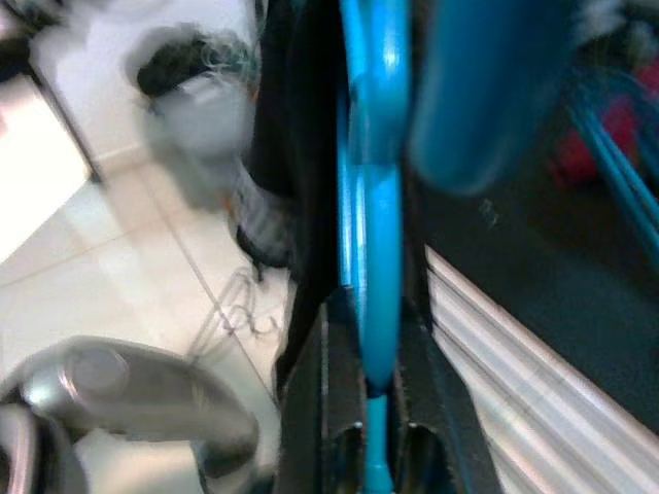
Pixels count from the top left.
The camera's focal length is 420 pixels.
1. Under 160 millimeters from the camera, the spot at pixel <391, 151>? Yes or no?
yes
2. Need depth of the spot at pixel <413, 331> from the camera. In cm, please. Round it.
8 centimeters
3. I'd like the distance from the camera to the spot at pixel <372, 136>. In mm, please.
74 millimeters
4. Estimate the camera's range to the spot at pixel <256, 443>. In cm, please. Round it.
61 centimeters
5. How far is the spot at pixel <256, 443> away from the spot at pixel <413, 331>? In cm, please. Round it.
60 centimeters
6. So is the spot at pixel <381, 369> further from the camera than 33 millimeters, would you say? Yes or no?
yes
